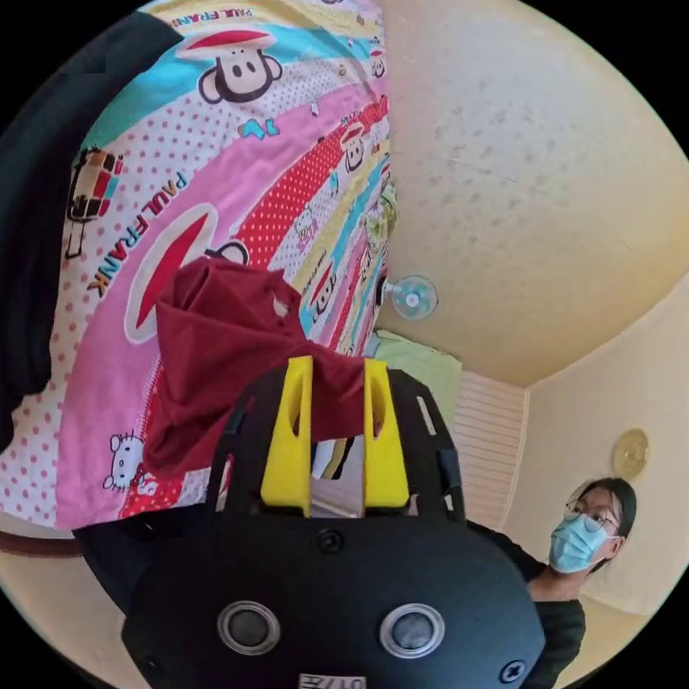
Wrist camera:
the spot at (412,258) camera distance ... 162 centimeters
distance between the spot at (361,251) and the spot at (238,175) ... 82 centimeters
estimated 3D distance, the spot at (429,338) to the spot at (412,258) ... 114 centimeters
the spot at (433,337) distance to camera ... 244 centimeters
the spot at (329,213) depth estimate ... 58 centimeters
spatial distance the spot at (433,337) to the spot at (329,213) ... 215 centimeters
